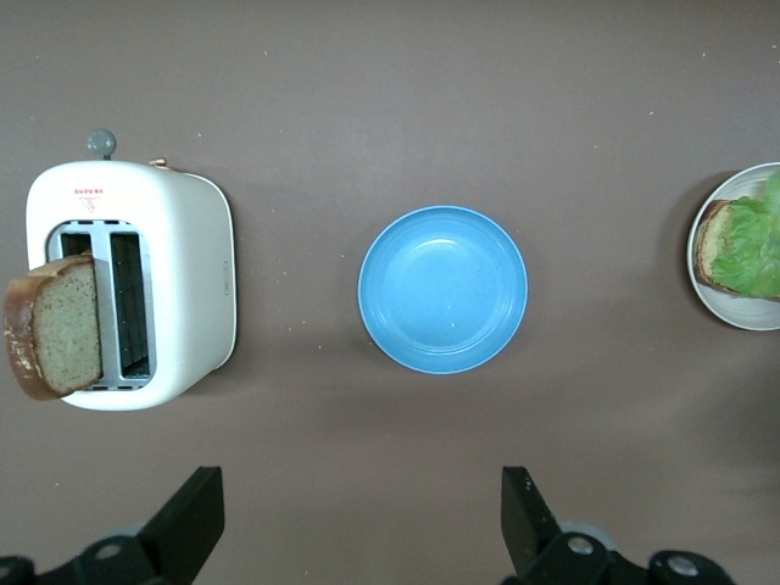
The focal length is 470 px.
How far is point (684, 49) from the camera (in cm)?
54.1
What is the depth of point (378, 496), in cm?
61.2
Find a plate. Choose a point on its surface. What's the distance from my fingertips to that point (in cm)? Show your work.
Where the fingertips would meet: pixel (364, 476), depth ≈ 16.4 cm
Plate: pixel (443, 285), depth ≈ 56.6 cm
Ahead = object depth − fingertip depth = 56.6 − 16.4 = 40.2 cm
Right of the fingertips ≈ 6.9 cm
Down from the fingertips ≈ -7.6 cm
Total distance = √(ahead² + right² + down²) = √(40.2² + 6.9² + (-7.6)²) = 41.5 cm
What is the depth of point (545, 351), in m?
0.590
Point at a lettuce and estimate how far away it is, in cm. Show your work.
Location: (746, 267)
Opposite edges: (745, 196), (745, 295)
Span in pixels = 295 − 196 = 99 px
True span ≈ 11.6 cm
Distance = focal length × true span / span in pixels = 470 × 11.6 / 99 = 55.1 cm
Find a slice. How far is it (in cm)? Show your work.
Location: (50, 310)
Opposite edges: (46, 264), (56, 397)
Span in pixels = √((56 − 46)² + (397 − 264)²) = 133 px
True span ≈ 10.4 cm
Distance = focal length × true span / span in pixels = 470 × 10.4 / 133 = 36.8 cm
